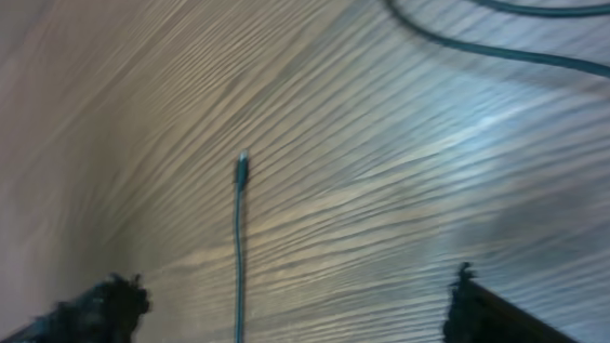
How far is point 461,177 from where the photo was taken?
21.6cm

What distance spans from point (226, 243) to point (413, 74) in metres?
0.206

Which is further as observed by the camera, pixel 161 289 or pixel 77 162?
pixel 77 162

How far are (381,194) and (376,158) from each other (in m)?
0.024

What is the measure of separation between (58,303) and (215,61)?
39.9 cm

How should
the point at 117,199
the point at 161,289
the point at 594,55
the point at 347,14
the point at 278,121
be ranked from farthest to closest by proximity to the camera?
the point at 117,199
the point at 161,289
the point at 278,121
the point at 347,14
the point at 594,55

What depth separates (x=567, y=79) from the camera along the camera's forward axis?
0.188m

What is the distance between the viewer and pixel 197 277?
1.078 feet

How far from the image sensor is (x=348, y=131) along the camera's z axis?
25.0cm

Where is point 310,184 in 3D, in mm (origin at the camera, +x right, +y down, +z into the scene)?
(4, 10, 266)

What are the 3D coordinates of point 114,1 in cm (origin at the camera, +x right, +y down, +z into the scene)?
(-21.0, -18.7, 37.7)

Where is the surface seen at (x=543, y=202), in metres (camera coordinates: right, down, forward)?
(0.132, 0.017, 0.196)

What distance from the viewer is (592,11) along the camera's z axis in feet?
0.596

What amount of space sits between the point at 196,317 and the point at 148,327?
7.7 centimetres

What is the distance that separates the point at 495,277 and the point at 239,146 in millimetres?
208

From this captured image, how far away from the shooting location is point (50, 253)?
0.464 metres

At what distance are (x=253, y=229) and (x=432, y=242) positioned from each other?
5.58 inches

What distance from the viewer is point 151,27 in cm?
34.7

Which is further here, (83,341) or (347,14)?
(347,14)

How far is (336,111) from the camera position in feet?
0.832

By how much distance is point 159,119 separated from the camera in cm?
34.7

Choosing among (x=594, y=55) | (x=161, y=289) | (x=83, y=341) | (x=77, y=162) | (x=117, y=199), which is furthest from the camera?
(x=77, y=162)

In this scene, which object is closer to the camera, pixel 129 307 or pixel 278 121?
pixel 129 307
